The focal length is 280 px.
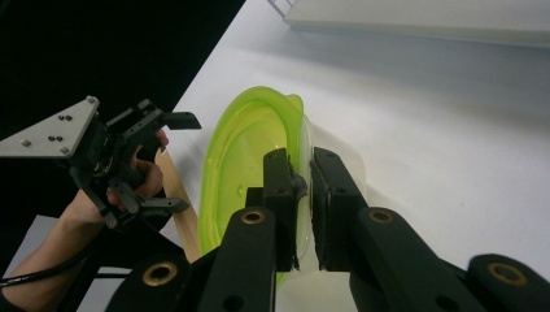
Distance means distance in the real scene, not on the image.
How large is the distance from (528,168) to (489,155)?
17 millimetres

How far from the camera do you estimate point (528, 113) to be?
14.5 centimetres

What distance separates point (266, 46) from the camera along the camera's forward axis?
1.231ft

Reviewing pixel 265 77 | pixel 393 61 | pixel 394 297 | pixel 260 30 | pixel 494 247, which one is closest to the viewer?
pixel 394 297

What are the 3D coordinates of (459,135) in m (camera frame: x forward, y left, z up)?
(0.164, -0.108, 0.012)

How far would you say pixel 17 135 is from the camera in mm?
244

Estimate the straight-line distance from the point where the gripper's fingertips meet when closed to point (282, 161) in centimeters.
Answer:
1.5

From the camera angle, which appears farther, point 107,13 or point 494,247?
point 107,13

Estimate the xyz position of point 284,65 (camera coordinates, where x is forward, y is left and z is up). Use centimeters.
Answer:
(32.4, -1.2, 10.3)

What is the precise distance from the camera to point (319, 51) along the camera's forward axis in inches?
11.41

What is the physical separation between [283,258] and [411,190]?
121 millimetres

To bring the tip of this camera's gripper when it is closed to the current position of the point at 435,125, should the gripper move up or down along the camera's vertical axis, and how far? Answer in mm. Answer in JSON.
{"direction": "up", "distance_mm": 26}

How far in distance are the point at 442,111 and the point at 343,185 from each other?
133mm

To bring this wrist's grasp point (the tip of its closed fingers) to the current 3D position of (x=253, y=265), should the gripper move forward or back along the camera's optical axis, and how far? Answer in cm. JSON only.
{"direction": "back", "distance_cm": 5.7}

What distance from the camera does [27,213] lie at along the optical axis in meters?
1.116

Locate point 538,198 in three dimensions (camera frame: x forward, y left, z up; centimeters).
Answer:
(12.9, -12.2, -2.0)

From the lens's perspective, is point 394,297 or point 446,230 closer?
point 394,297

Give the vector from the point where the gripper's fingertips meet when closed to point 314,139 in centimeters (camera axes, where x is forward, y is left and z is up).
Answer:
(13.2, -2.6, 2.0)

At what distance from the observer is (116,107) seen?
43.23 inches

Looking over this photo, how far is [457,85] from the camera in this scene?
17.7 cm

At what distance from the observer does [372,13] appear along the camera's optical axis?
23.5 centimetres

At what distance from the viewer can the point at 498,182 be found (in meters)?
0.142

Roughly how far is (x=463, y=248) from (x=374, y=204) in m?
0.054

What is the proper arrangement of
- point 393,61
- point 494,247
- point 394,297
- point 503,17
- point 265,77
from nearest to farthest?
point 394,297, point 494,247, point 503,17, point 393,61, point 265,77

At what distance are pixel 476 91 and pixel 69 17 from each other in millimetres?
1175

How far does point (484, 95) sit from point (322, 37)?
0.176m

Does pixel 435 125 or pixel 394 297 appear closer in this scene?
pixel 394 297
